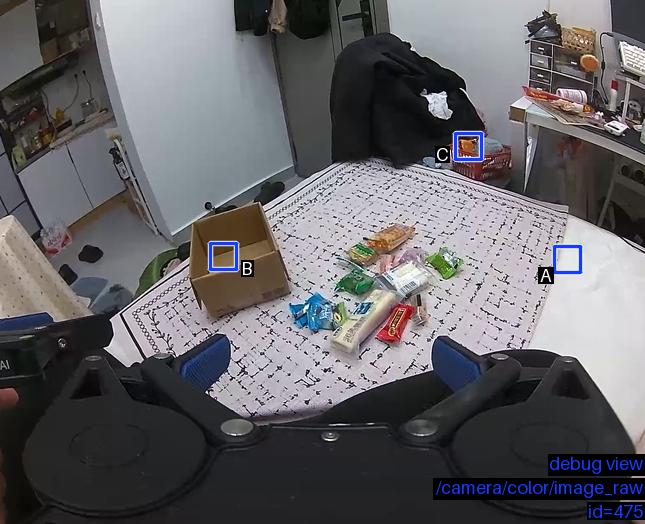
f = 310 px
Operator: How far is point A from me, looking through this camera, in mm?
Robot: 476
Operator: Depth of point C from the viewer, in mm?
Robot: 792
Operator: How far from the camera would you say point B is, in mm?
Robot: 660
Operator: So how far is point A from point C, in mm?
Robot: 460
